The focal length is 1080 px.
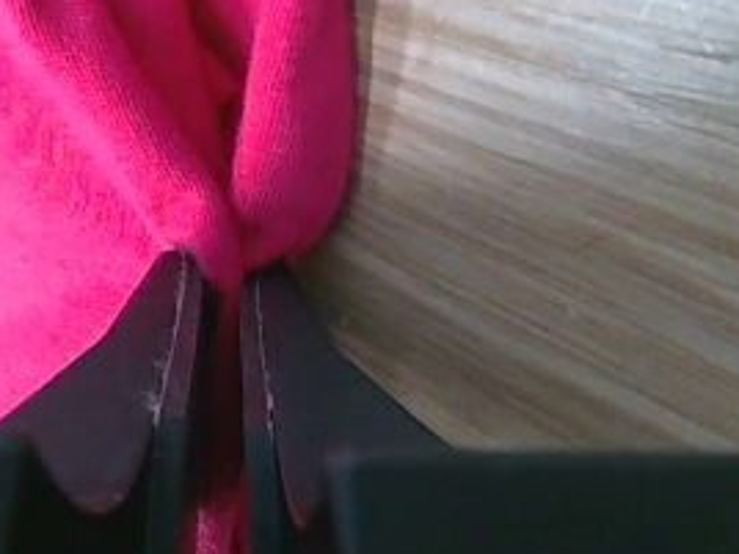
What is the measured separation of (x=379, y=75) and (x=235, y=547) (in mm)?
59

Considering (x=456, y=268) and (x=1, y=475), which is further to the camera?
(x=456, y=268)

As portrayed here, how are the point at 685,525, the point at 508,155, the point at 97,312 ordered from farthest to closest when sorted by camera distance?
the point at 97,312, the point at 508,155, the point at 685,525

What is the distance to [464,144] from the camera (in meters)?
0.120

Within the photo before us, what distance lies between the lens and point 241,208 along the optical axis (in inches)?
5.03

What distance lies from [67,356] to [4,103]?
1.65 inches

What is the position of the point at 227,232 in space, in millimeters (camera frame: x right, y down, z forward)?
(-17, -5, 128)

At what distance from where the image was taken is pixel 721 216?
101 millimetres

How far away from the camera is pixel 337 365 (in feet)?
0.331

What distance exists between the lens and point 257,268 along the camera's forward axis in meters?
0.133

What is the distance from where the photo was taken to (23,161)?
15.7 centimetres

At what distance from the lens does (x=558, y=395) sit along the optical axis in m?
0.123

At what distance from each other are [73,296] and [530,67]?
3.34 inches

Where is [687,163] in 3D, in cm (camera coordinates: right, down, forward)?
(2.9, -1.1, 10.1)

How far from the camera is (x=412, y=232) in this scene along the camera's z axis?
0.131 metres

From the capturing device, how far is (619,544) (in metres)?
0.035

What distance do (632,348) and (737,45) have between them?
3.4cm

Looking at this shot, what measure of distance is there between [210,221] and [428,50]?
0.106 feet

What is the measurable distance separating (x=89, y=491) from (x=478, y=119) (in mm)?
65

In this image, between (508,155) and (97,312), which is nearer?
(508,155)

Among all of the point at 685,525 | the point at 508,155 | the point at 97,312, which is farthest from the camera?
the point at 97,312

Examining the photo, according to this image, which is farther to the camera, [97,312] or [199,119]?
[97,312]

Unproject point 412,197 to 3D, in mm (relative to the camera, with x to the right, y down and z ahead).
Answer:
(5, -10, 129)
